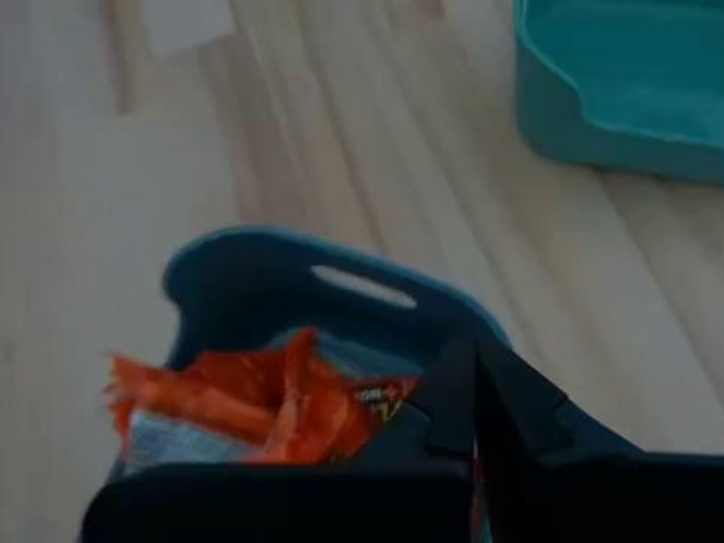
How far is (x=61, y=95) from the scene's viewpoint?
0.809 ft

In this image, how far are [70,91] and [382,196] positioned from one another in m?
0.161

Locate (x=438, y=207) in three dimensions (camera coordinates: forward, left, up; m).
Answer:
(0.199, -0.031, 0.026)

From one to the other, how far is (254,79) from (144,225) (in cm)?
8.3

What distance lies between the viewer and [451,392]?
0.251 ft

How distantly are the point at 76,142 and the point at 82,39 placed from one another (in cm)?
6.0

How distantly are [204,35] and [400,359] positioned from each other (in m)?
0.186

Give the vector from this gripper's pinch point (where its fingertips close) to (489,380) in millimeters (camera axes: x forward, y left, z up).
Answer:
(-27, 1, 1)

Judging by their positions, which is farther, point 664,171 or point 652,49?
point 652,49

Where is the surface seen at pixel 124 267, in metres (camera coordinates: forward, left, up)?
(0.211, 0.096, 0.001)

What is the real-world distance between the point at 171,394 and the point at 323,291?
0.184 ft

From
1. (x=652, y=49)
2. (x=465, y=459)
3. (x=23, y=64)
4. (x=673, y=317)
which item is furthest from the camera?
(x=23, y=64)

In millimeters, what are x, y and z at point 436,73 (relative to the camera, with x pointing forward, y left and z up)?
(220, -34, 90)

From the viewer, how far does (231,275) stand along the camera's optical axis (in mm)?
156

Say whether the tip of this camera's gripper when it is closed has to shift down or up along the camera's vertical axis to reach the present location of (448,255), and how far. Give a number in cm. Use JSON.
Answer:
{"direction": "up", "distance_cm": 2.6}

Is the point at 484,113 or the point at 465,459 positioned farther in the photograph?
the point at 484,113

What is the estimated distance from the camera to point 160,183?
22.2 cm

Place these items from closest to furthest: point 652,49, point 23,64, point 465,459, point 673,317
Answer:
point 465,459 < point 673,317 < point 652,49 < point 23,64

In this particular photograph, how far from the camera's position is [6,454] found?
7.64 inches

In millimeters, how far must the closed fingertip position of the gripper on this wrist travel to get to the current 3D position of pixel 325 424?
45

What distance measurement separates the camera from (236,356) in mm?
154

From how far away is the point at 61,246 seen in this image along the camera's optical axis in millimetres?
219

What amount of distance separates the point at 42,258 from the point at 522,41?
206 millimetres

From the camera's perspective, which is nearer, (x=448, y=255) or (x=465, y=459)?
(x=465, y=459)

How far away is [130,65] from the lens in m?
0.247

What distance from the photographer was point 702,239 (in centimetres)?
17.8

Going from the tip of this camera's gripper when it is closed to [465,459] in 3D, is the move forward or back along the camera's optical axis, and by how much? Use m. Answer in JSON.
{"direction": "back", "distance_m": 0.046}
